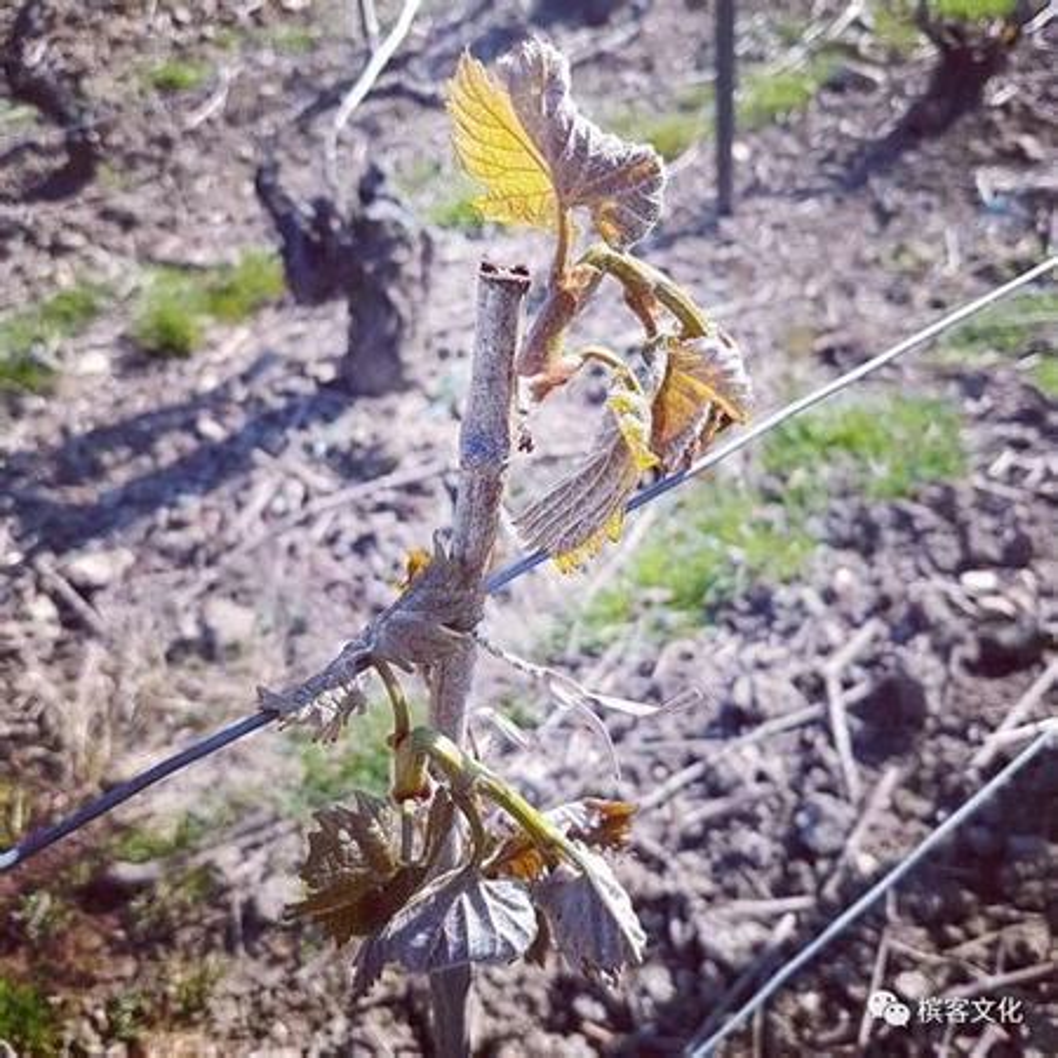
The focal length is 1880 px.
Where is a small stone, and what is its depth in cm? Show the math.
Position in the image: (99, 567)
Endpoints: (67, 577), (135, 558)
Size in pixels = sqrt((135 - 67)^2 + (577 - 558)^2) = 71 px
Physical size: about 4.5 cm
Distance = focal length * physical size / size in pixels = 1880 * 4.5 / 71 = 119.2 cm
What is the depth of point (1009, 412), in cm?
131.6
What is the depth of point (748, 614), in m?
1.191
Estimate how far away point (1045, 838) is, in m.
1.035
